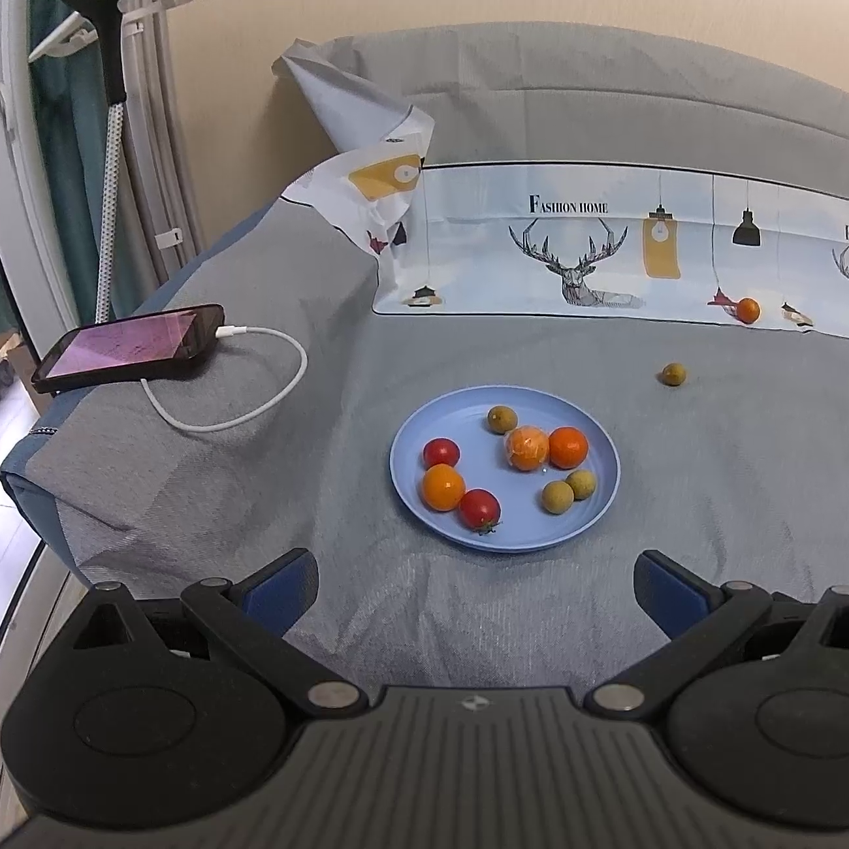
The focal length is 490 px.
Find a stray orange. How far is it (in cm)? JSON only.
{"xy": [440, 484], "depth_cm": 38.0}
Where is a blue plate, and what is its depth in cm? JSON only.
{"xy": [454, 416], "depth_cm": 46.9}
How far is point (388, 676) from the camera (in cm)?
29.1
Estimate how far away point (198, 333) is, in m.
0.288
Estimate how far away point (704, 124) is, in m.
0.607
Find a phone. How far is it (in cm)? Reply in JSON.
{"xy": [168, 343], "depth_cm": 27.8}
